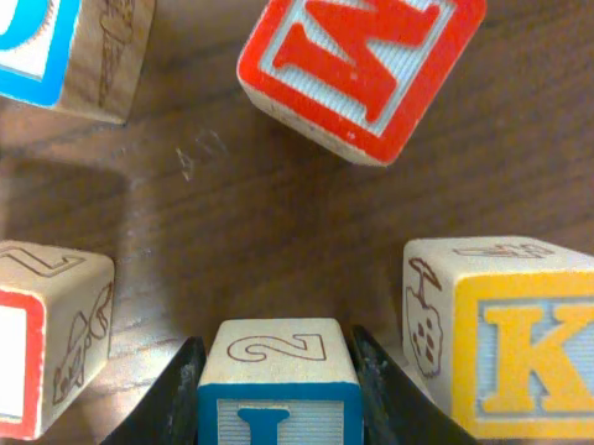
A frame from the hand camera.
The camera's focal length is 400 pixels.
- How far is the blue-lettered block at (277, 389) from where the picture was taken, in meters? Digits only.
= 0.070
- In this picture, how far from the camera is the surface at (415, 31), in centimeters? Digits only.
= 6.3
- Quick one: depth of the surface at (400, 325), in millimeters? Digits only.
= 103
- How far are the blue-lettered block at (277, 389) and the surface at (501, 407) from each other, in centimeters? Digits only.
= 3.9
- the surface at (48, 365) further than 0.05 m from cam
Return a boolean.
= True
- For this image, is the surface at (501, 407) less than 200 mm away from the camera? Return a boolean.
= True
